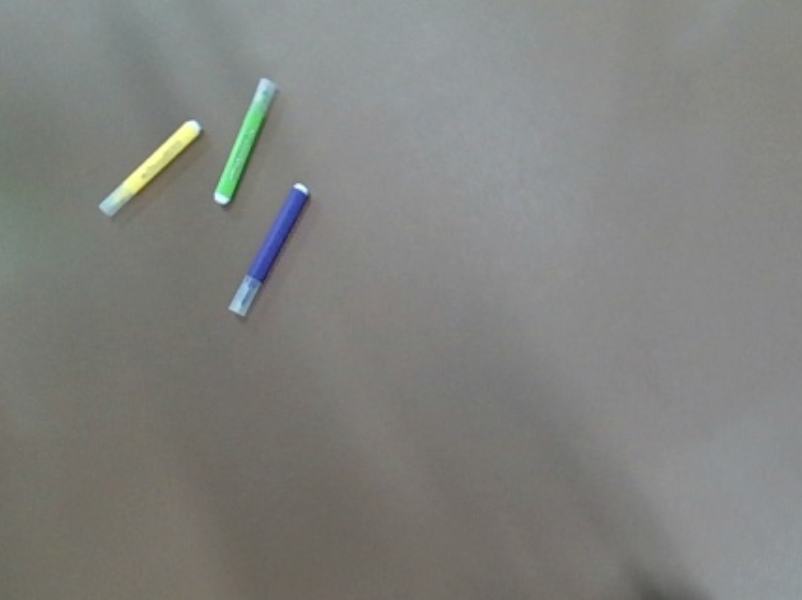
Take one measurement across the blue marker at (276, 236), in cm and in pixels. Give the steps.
Real span ≈ 12.9 cm
Endpoints: (237, 312), (303, 186)
Span in pixels = √((303 - 237)² + (312 - 186)²) = 142 px
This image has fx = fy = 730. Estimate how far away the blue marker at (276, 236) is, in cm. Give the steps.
Distance = focal length × real span / span in pixels = 730 × 12.9 / 142 = 66.3 cm
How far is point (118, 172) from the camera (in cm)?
75.2
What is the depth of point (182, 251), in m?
0.70
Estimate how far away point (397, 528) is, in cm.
56.3
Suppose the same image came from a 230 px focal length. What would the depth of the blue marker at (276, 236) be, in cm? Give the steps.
Distance = focal length × real span / span in pixels = 230 × 12.9 / 142 = 20.9 cm
